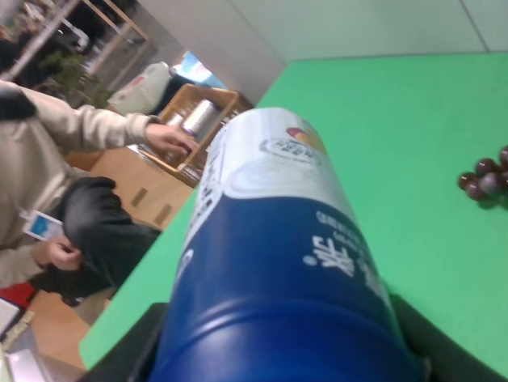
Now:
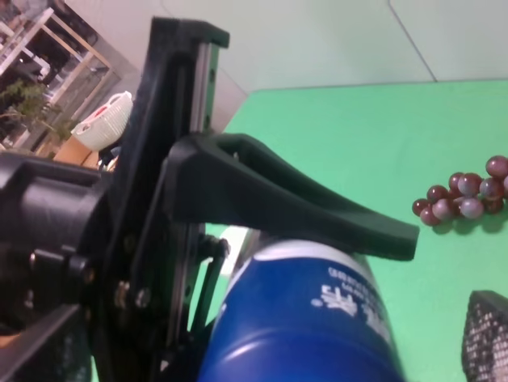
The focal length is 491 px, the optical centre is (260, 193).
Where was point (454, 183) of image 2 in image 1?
[504, 156]
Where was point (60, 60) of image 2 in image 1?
[98, 31]
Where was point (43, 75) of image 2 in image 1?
[81, 46]
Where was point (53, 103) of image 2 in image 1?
[91, 74]
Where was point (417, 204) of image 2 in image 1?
[462, 177]
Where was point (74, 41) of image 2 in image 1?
[112, 13]
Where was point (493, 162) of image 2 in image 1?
out of view
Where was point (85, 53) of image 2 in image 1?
[122, 25]
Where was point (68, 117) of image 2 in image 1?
[104, 88]
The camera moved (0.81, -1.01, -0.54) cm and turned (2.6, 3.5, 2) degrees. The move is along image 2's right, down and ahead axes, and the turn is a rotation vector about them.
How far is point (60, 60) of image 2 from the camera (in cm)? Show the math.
Match in image 1: (98, 31)
Lens distortion: small
Corrected for the turn = (98, 31) rotated by (-2.6, -3.5, -2) degrees = (61, 58)
Disparity in y = 58 - 60 = -2 px, too small to triangulate
Estimated depth: about 404.1 cm
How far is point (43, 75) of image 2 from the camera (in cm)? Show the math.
Match in image 1: (81, 46)
Lens distortion: small
Corrected for the turn = (81, 46) rotated by (-2.6, -3.5, -2) degrees = (44, 74)
Disparity in x = 44 - 43 = 1 px, too small to triangulate
Estimated depth: about 395.3 cm
